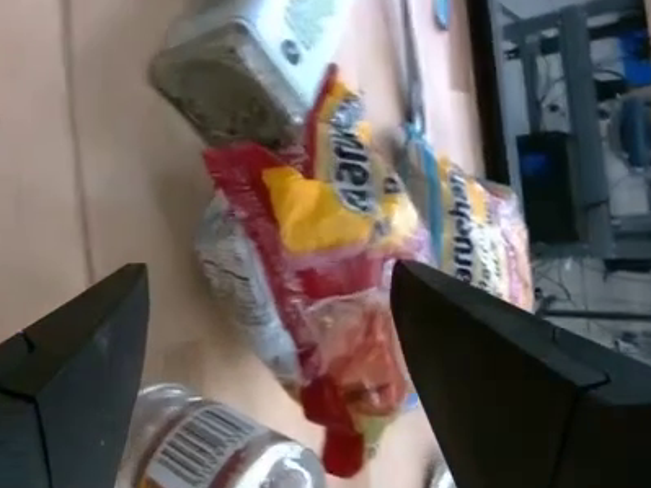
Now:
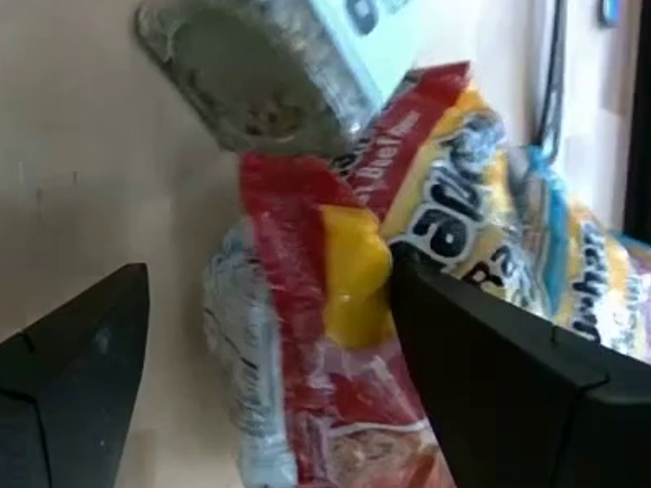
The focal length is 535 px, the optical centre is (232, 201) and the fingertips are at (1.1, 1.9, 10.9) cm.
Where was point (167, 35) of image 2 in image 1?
[174, 81]
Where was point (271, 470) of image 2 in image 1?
[277, 345]
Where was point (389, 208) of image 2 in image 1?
[313, 164]
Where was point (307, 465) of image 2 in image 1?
[299, 336]
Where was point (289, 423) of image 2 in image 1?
[280, 311]
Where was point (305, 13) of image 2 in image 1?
[263, 59]
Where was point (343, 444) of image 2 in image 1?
[317, 315]
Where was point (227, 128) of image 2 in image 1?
[214, 132]
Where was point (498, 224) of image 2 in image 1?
[382, 164]
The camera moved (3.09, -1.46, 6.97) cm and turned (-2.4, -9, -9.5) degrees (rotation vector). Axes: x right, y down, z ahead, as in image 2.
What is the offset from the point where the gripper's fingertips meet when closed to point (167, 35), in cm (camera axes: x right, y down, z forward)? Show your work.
Match in image 1: (174, 81)
Lens distortion: small
Corrected for the turn = (174, 81) rotated by (2.4, 9, 9.5) degrees = (280, 56)
Shift in x = 280 - 167 = 113 px
Pixels from centre = 280 - 232 = 48 px
Depth = (focal length · move right - pixels from centre · move ahead) / shift = (535 · 3.09 - 48 · 6.97) / 113 = (1653.15 - 334.56) / 113 = 1318.59 / 113 = 11.7 cm
Right of the camera = (x - centre x) · depth / focal length = (167 - 232) · 11.7 / 535 = -1.4 cm
Down from the camera = (y - centre y) · depth / focal length = (35 - 201) · 11.7 / 535 = -3.6 cm
Offset = (right, down, depth) - fingertips = (-1.4, -3.6, 11.7) - (1.1, 1.9, 10.9) = (-2.5, -5.5, 0.8) cm
Between the fingers? no
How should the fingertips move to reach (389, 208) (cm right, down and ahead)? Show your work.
Match in image 1: (313, 164)
Lens distortion: small
Corrected for the turn = (313, 164) rotated by (2.4, 9, 9.5) degrees = (409, 161)
Shift in y = 161 - 208 = -47 px
Pixels from centre = 161 - 201 = -40 px
Depth = (focal length · move down - pixels from centre · move ahead) / shift = (535 · (-1.46) - (-40) · 6.97) / (-47) = (-781.1 - (-278.8)) / (-47) = -502.3 / (-47) = 10.7 cm
Right of the camera = (x - centre x) · depth / focal length = (389 - 232) · 10.7 / 535 = 3.1 cm
Down from the camera = (y - centre y) · depth / focal length = (208 - 201) · 10.7 / 535 = 0.1 cm
Offset = (right, down, depth) - fingertips = (3.1, 0.1, 10.7) - (1.1, 1.9, 10.9) = (2.0, -1.8, -0.2) cm
Between the fingers? maybe
